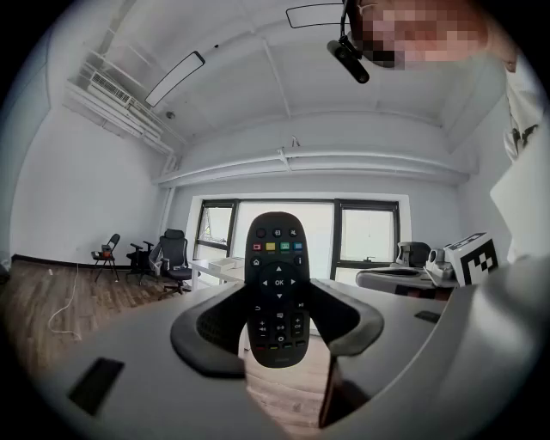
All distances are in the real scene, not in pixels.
The estimated distance from the spot at pixel [229, 119] to the spot at pixel [235, 178] is 130 cm.
The estimated distance from the black remote control at [278, 289] to the white desk at [204, 265] is 144 cm.
The estimated distance from the spot at pixel [236, 220] to the spot at pixel [206, 235] is 92 cm.
The estimated distance from the spot at pixel [179, 232] to the spot at pixel [250, 185] is 158 cm.
In camera coordinates, the spot at pixel [229, 119] has a depth of 209 cm.
The black remote control at [278, 289] has a depth from the camera of 10 cm.
The camera sees the white desk at [204, 265] at a depth of 124 cm.
Comparing how far the spot at pixel [206, 235] and the spot at pixel [179, 232] are from the camera, the farther is the spot at pixel [206, 235].
